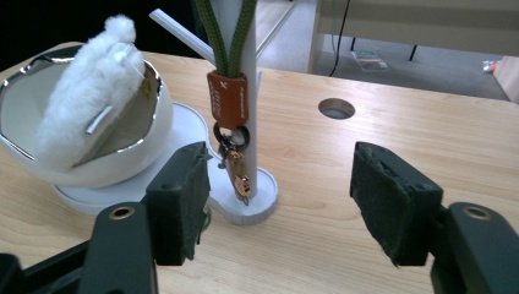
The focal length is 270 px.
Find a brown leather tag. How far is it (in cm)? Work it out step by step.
Location: (228, 88)
Edge pixels: (211, 101), (246, 99)
Size in pixels = √((246 − 211)² + (101 − 99)²) = 35 px
Physical size ≈ 2.2 cm
Depth = focal length × physical size ÷ size in pixels = 270 × 2.2 ÷ 35 = 17.0 cm
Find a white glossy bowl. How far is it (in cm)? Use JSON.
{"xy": [132, 147], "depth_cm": 21.3}
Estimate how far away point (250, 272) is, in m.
0.209
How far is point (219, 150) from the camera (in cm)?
19.5
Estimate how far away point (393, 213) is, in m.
0.075
